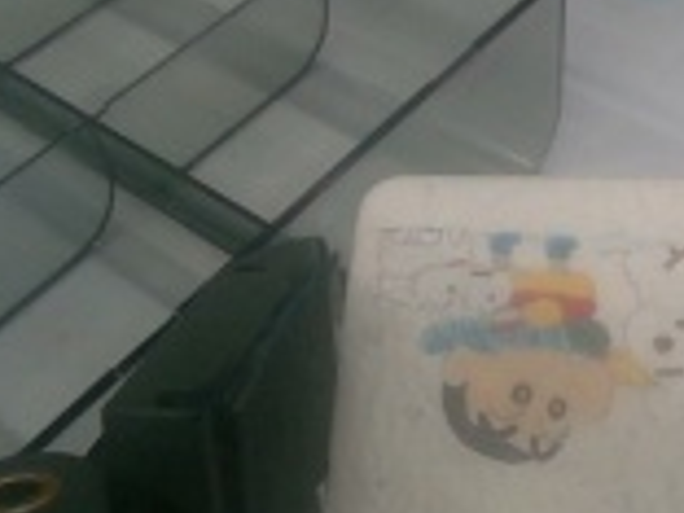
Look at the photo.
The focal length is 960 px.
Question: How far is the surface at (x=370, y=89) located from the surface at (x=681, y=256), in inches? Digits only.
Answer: 5.0

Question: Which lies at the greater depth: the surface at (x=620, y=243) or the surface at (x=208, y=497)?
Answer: surface at (x=620, y=243)

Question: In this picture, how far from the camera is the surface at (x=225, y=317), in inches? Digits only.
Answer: 3.2

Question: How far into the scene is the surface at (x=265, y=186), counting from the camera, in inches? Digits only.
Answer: 7.8

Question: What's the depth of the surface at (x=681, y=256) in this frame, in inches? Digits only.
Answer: 3.6

